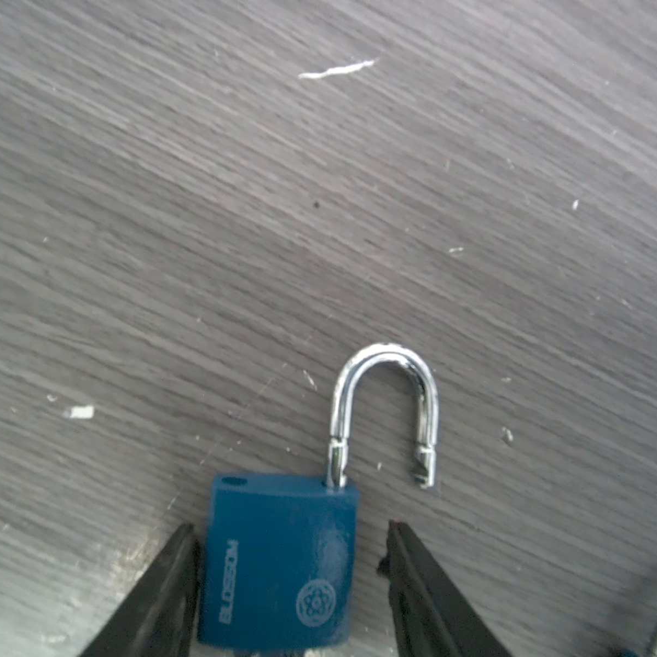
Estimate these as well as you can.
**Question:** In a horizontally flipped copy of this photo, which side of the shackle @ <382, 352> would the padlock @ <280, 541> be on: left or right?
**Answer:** Right.

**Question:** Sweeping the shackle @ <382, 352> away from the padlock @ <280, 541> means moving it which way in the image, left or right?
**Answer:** Right.

